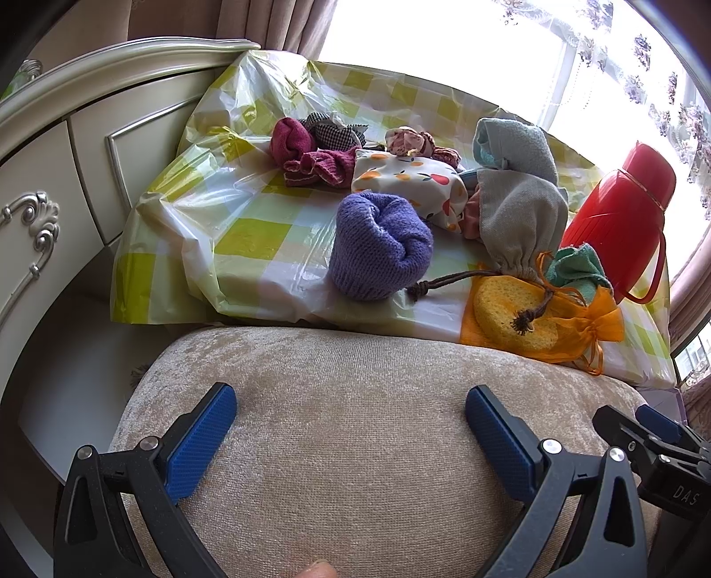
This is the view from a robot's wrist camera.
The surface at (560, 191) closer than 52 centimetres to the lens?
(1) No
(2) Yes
2

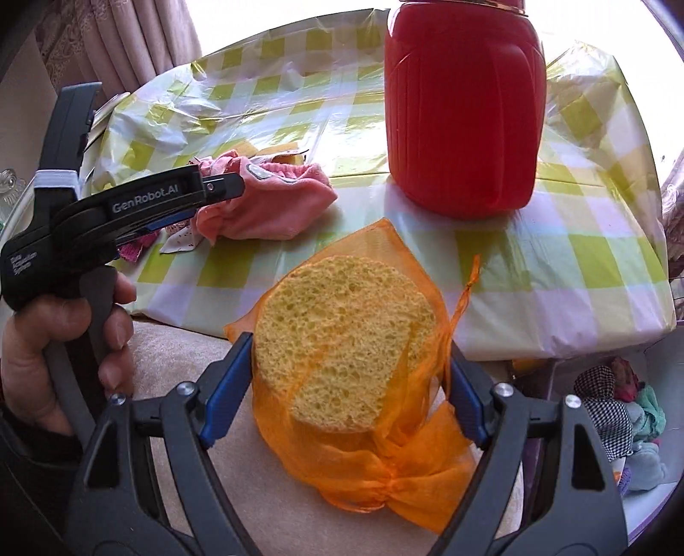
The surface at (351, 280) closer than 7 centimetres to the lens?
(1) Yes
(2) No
2

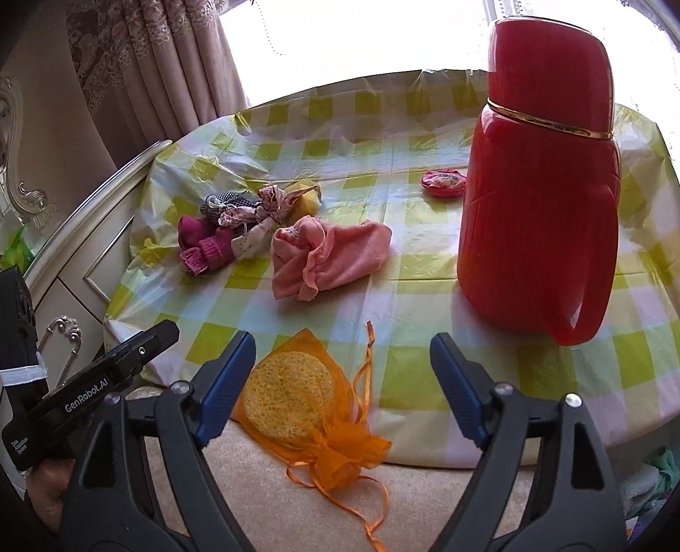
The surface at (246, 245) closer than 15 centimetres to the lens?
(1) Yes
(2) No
2

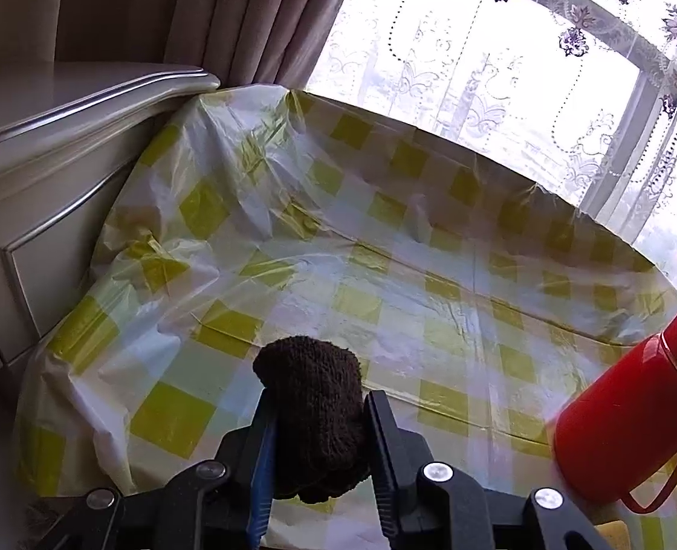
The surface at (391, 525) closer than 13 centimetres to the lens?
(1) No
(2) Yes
2

